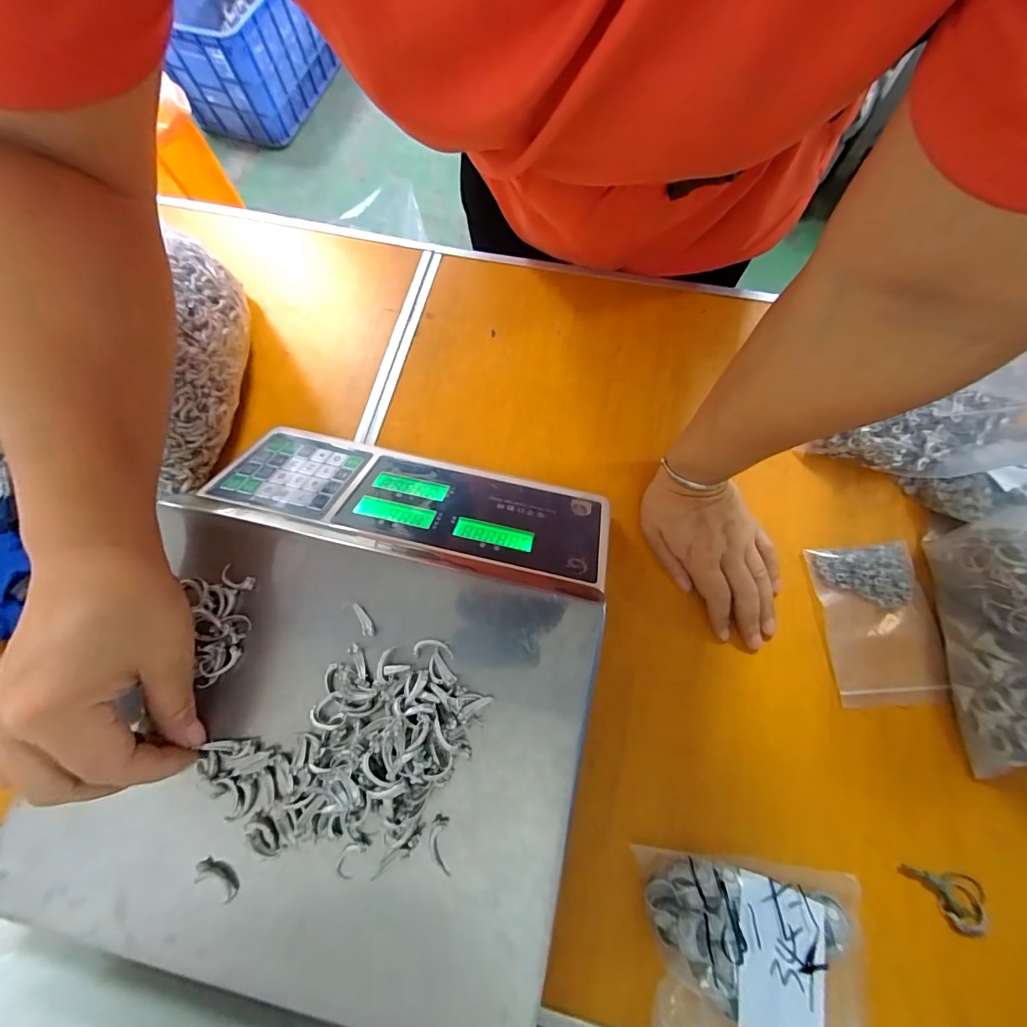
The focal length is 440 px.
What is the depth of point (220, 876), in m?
0.218
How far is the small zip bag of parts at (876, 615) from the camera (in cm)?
34.0
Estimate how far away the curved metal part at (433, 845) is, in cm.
22.4
